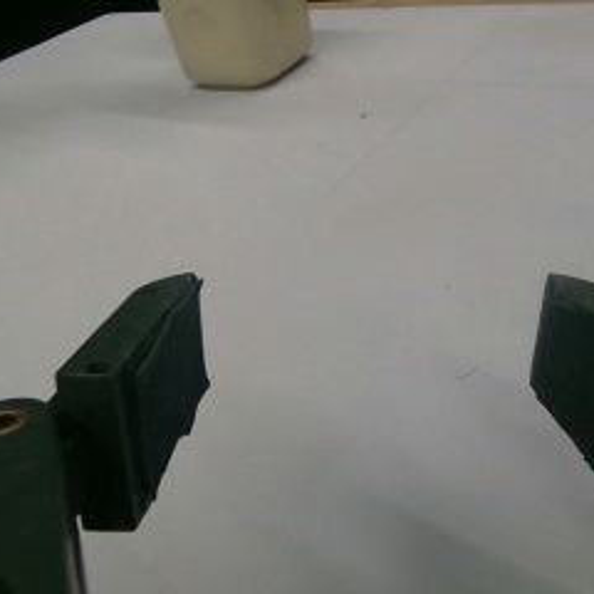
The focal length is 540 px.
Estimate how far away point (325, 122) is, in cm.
31.0
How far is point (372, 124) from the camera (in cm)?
29.7
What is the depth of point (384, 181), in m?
0.249
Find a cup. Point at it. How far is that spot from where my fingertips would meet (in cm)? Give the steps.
Where the fingertips would meet: pixel (368, 328), depth ≈ 11.2 cm
Cup: pixel (233, 38), depth ≈ 34.3 cm
Ahead = object depth − fingertip depth = 34.3 − 11.2 = 23.1 cm
Right of the fingertips ≈ -6.8 cm
Down from the fingertips ≈ -17.2 cm
Total distance = √(ahead² + right² + down²) = √(23.1² + (-6.8)² + (-17.2)²) = 29.6 cm
